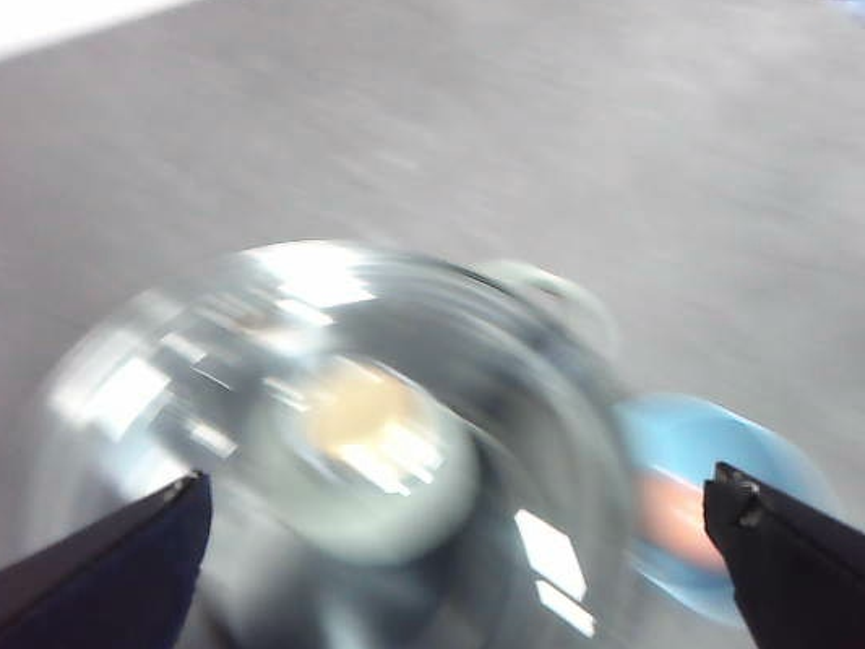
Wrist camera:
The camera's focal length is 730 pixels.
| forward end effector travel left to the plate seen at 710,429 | 11 in. |
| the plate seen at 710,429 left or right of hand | Right. |
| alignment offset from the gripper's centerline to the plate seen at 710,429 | 6 in to the right / 5 in down. |
